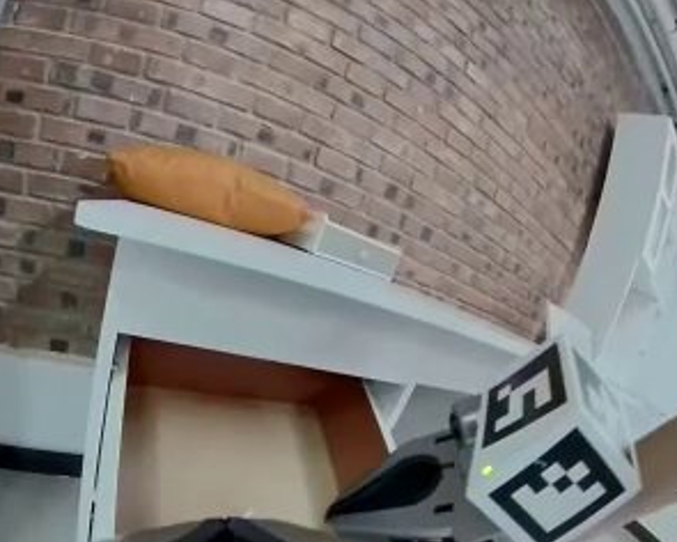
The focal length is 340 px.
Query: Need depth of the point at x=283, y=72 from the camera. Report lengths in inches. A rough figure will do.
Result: I'd estimate 31 inches.
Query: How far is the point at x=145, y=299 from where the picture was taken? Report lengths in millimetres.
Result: Maybe 226 millimetres.
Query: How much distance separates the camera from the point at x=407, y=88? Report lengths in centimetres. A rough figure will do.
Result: It's roughly 99 centimetres from the lens.
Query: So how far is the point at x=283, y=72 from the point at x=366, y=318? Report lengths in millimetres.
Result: The distance is about 712 millimetres.
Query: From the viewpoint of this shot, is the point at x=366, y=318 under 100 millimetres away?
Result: No
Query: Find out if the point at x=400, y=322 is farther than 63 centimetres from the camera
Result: No
